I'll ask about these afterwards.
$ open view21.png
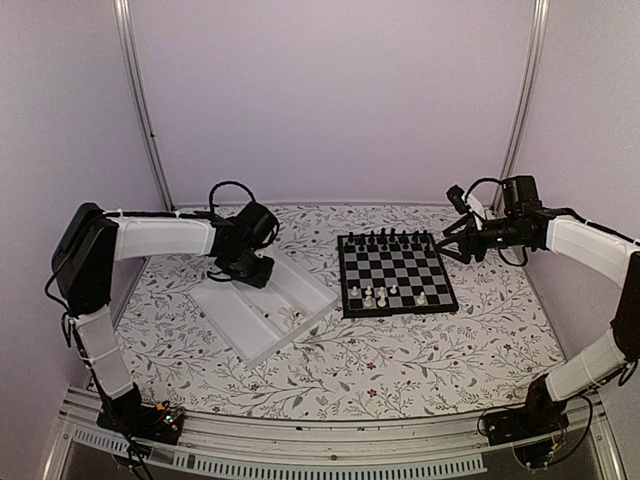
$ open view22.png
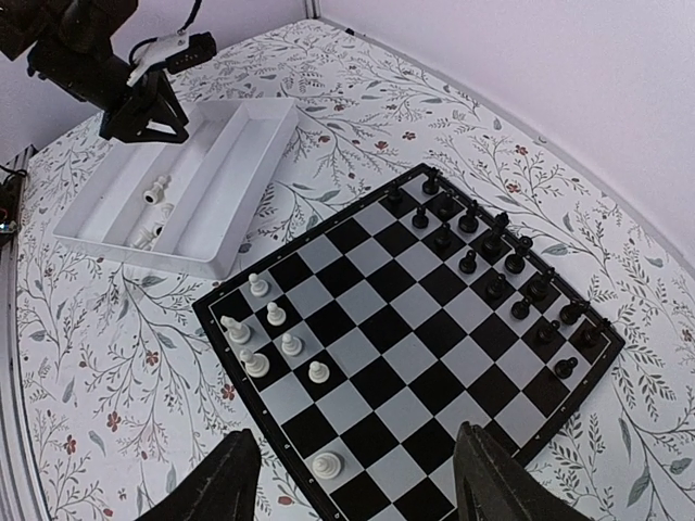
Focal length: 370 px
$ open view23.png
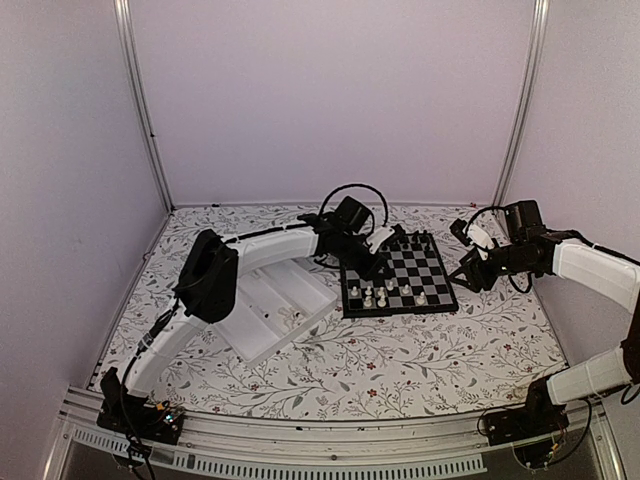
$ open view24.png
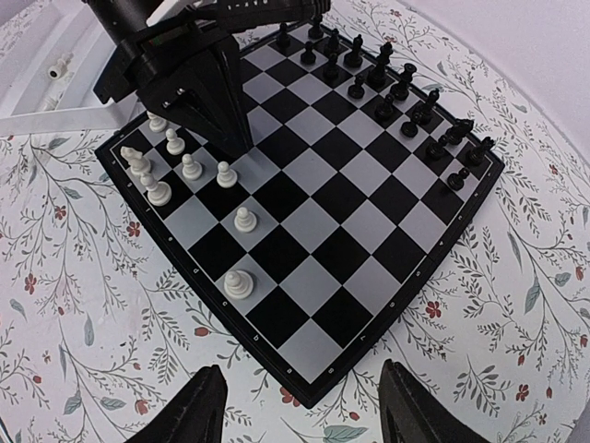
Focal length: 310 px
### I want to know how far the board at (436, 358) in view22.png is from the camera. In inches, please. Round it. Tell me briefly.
Estimated at 11 inches.

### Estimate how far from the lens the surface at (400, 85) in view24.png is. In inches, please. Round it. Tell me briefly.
It's 11 inches away.

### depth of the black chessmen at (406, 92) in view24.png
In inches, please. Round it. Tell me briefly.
I'd estimate 11 inches.

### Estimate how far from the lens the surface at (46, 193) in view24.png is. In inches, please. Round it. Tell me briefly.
Roughly 10 inches.

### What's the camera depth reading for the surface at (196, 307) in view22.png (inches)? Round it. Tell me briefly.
It's about 12 inches away.

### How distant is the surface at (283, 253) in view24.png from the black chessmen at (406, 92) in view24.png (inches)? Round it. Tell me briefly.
They're about 8 inches apart.

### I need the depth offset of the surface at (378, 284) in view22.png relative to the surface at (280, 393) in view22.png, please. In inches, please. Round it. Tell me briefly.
2 inches behind.

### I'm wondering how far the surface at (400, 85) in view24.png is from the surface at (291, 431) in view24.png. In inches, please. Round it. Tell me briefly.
About 12 inches, straight-line.

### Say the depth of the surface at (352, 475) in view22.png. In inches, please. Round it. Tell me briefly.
It's roughly 9 inches from the lens.

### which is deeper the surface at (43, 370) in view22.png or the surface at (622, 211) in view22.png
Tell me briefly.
The surface at (622, 211) in view22.png is the more distant one.

